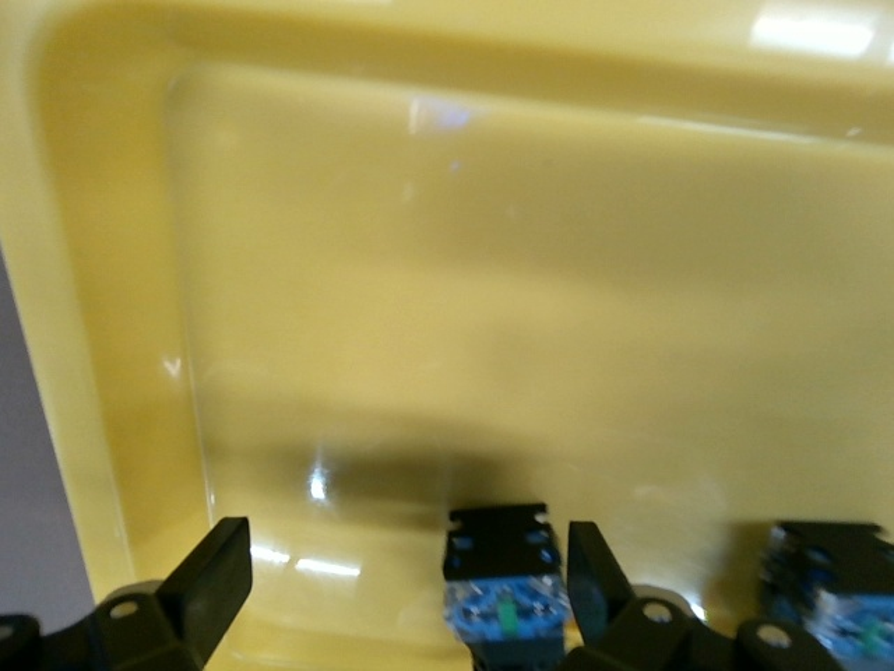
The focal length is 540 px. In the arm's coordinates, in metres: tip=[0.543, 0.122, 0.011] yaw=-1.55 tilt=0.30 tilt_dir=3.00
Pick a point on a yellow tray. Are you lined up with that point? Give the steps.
Yellow tray: pixel (418, 278)
Where the gripper would land: (419, 502)
Error right in the image ≈ 0.002 m
Error up in the image ≈ 0.077 m
Image right, in the arm's axes = (cos(yaw), sin(yaw)) = (cos(-1.55), sin(-1.55)) = (0.021, -1.000)
Image up, in the arm's axes = (-sin(yaw), cos(yaw)) = (1.000, 0.021)
Move = error right × image right + error up × image up = 0.002 × (0.021, -1.000) + 0.077 × (1.000, 0.021) = (0.077, 0.000) m
New position = tip + move = (0.543, 0.122) + (0.077, 0.000) = (0.620, 0.122) m
Distance to move = √(0.077² + 0.000²) = 0.077 m
Lined up (within 0.02 m)? 0.077 ≥ 0.02, so no
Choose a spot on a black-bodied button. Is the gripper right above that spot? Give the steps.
Black-bodied button: pixel (502, 573)
Where the gripper would land: (419, 502)
Error right in the image ≈ 0.026 m
Error up in the image ≈ -0.003 m
Image right, in the arm's axes = (cos(yaw), sin(yaw)) = (cos(-1.55), sin(-1.55)) = (0.021, -1.000)
Image up, in the arm's axes = (-sin(yaw), cos(yaw)) = (1.000, 0.021)
Move = error right × image right + error up × image up = 0.026 × (0.021, -1.000) + (-0.003) × (1.000, 0.021) = (-0.002, -0.026) m
New position = tip + move = (0.543, 0.122) + (-0.002, -0.026) = (0.541, 0.096) m
Distance to move = √((-0.002)² + (-0.026)²) = 0.026 m
Lined up (within 0.02 m)? 0.026 ≥ 0.02, so no
